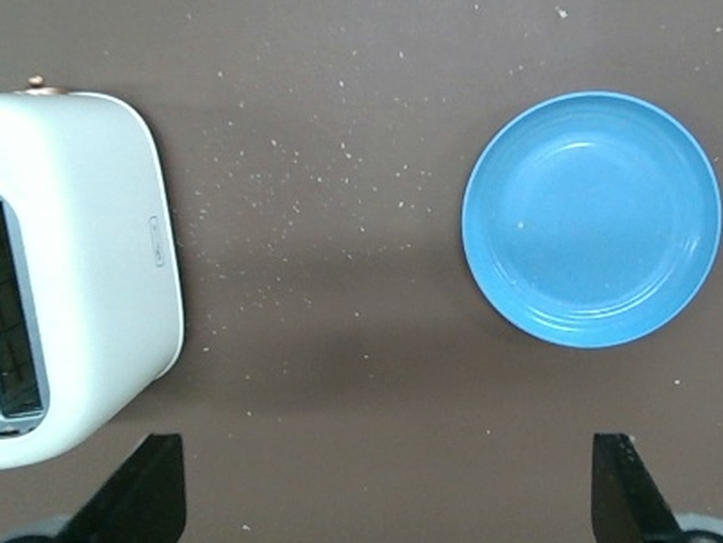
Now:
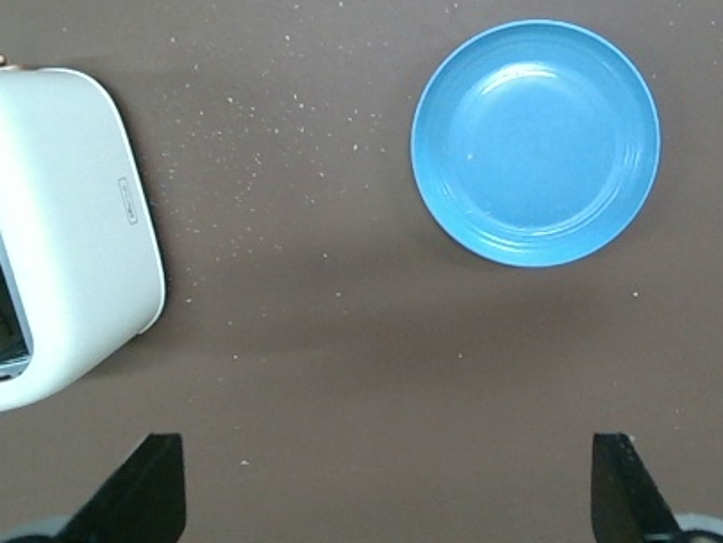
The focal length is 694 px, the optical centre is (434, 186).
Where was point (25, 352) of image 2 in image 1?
[38, 405]
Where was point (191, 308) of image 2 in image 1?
[208, 357]
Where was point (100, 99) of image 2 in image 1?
[139, 130]
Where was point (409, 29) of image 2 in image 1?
[469, 87]
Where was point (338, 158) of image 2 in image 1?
[381, 213]
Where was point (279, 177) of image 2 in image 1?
[316, 228]
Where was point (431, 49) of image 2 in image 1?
[490, 109]
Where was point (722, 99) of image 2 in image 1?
out of view
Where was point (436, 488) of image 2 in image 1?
out of view
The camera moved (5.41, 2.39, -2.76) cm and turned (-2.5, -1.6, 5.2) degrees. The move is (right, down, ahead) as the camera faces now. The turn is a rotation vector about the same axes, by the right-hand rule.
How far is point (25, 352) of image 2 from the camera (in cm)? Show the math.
In image 1: (38, 405)
Lens distortion: small
Without the rotation = (38, 405) rotated by (2.5, 1.6, -5.2) degrees = (88, 402)
Disparity in x = 88 − 25 = 63 px
Pixels from centre = 88 − 434 = -346 px
Depth = (focal length × move right − pixels from centre × move ahead) ÷ disparity = (694 × 5.41 − (-346) × (-2.76)) ÷ 63 = (3754.54 − 954.96) ÷ 63 = 2799.58 ÷ 63 = 44.4 cm
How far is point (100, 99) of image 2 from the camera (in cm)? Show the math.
In image 1: (139, 130)
Lens distortion: small
Without the rotation = (139, 130) rotated by (2.5, 1.6, -5.2) degrees = (155, 126)
Disparity in x = 155 − 100 = 55 px
Pixels from centre = 155 − 434 = -279 px
Depth = (focal length × move right − pixels from centre × move ahead) ÷ disparity = (694 × 5.41 − (-279) × (-2.76)) ÷ 55 = (3754.54 − 770.04) ÷ 55 = 2984.5 ÷ 55 = 54.3 cm
